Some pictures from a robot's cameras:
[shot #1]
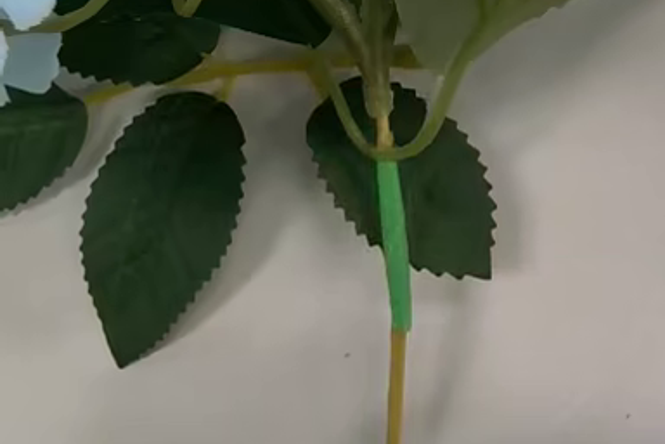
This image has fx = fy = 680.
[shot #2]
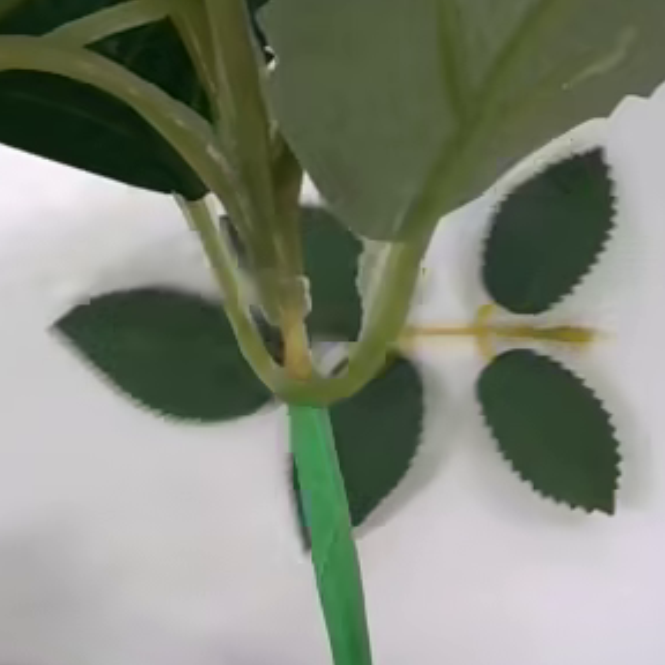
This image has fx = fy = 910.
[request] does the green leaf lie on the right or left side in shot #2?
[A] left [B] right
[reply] B
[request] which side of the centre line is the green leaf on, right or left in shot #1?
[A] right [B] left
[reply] B
